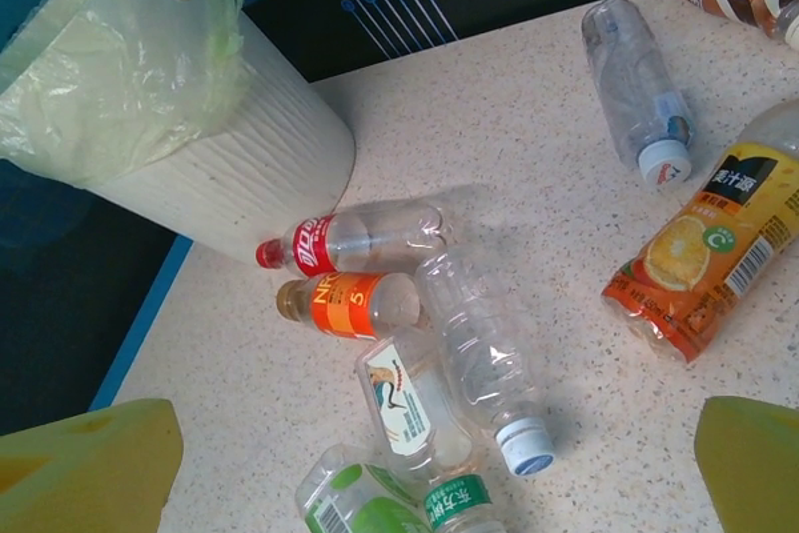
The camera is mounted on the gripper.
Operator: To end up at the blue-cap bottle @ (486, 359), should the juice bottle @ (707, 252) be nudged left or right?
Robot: Left
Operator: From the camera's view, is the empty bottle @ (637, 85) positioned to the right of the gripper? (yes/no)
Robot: Yes
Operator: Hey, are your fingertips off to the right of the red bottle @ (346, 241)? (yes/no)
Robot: Yes
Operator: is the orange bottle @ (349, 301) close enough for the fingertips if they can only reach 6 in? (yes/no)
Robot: No
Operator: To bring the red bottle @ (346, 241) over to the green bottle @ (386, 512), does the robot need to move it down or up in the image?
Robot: Down
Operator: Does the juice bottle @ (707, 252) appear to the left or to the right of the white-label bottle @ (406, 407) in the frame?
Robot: Right
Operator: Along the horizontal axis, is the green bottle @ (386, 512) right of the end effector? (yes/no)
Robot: No
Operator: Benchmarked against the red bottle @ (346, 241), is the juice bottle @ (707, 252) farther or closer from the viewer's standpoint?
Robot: Closer
